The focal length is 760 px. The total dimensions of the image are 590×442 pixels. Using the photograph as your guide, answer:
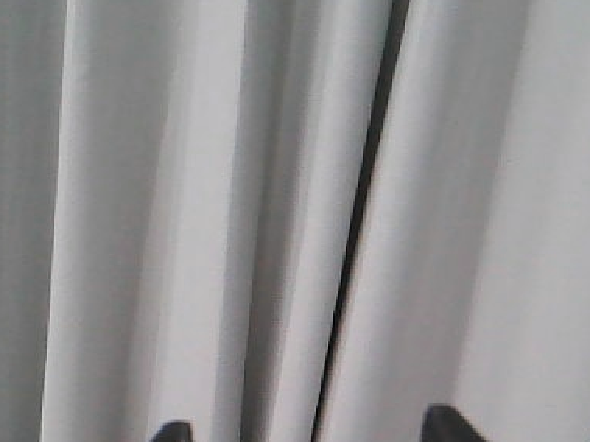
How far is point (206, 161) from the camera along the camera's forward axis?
2.092 feet

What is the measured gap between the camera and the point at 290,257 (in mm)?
658

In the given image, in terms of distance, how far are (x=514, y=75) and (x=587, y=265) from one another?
16.7 cm

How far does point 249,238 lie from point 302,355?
10.9 centimetres

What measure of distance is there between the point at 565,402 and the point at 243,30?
0.40 metres

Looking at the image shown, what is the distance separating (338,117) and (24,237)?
303 mm

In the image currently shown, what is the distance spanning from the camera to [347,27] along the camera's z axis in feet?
2.02

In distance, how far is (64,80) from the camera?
2.059ft

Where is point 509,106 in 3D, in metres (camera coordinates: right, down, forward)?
(0.180, -0.095, 0.647)

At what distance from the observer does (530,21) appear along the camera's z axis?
0.64 meters

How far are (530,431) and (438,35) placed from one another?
34.1cm

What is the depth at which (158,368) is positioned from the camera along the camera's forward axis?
2.243ft

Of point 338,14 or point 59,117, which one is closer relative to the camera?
point 338,14

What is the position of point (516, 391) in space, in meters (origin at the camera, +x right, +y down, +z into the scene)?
(0.191, 0.148, 0.657)

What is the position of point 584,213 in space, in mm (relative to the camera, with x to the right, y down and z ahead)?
(234, -5, 621)

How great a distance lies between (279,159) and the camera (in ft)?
2.17

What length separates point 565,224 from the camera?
2.064 feet

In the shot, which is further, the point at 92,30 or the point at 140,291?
the point at 140,291

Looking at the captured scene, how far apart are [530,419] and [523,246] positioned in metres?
0.15

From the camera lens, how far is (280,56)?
0.65m
